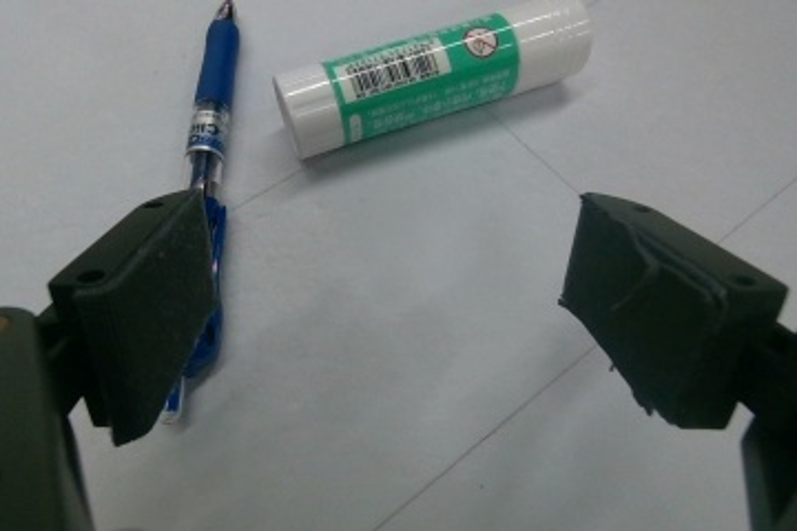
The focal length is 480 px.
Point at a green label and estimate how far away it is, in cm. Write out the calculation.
Pixel: (446, 71)
Edges: (339, 102), (517, 50)
Size in pixels = √((517 - 339)² + (102 - 50)²) = 185 px
True size ≈ 5.6 cm
Distance = focal length × true size / size in pixels = 480 × 5.6 / 185 = 14.5 cm
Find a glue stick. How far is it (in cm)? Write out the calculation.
Pixel: (384, 89)
Edges: (283, 119), (590, 25)
Size in pixels = √((590 - 283)² + (119 - 25)²) = 321 px
True size ≈ 9.8 cm
Distance = focal length × true size / size in pixels = 480 × 9.8 / 321 = 14.7 cm
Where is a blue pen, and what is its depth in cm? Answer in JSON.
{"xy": [220, 60], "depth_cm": 16.0}
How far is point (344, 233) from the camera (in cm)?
14.1
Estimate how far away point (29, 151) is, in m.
0.157
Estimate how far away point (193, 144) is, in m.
0.143
